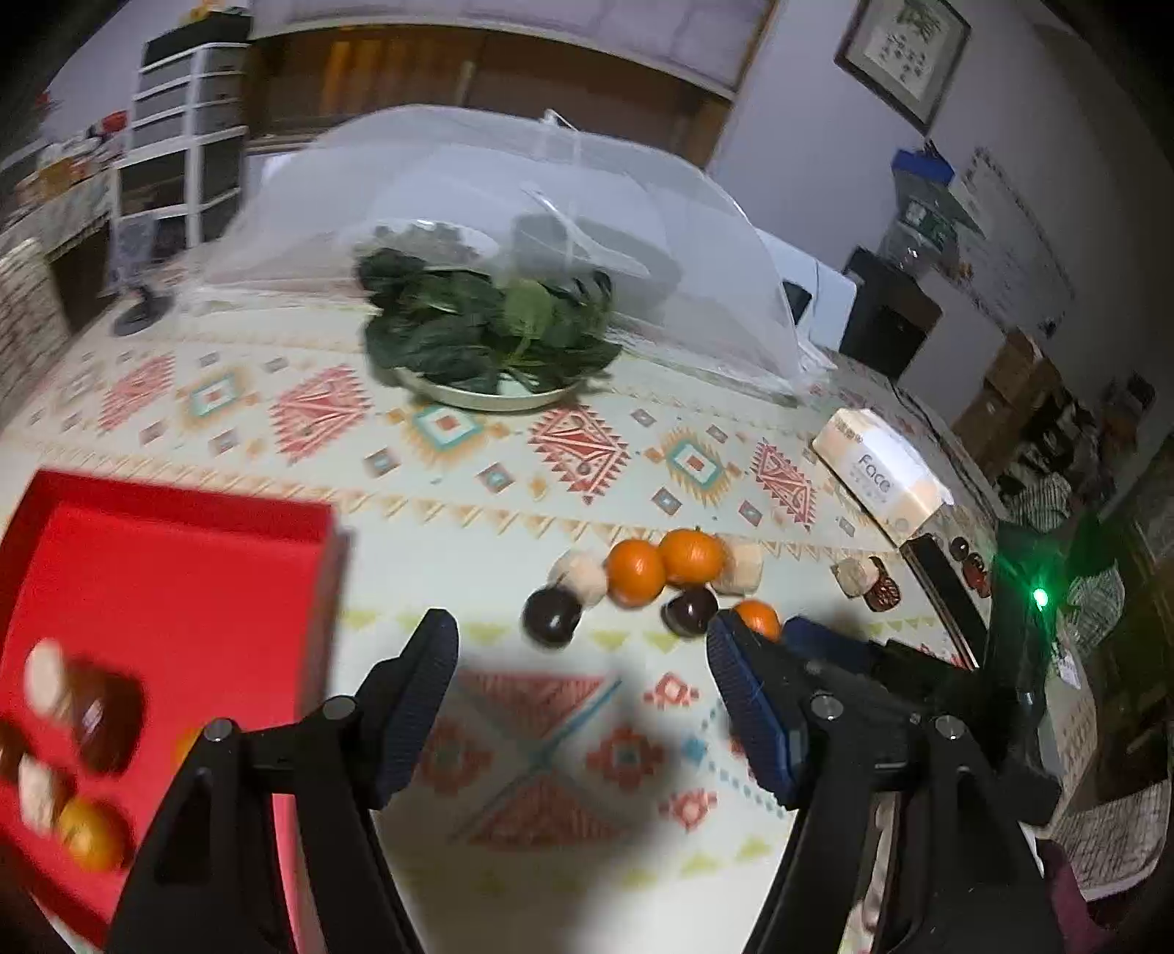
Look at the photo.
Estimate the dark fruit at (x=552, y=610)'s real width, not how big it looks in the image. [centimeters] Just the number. 2.5
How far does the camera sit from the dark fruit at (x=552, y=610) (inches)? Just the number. 7.7
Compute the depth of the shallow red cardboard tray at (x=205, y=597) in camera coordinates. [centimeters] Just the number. 15.7
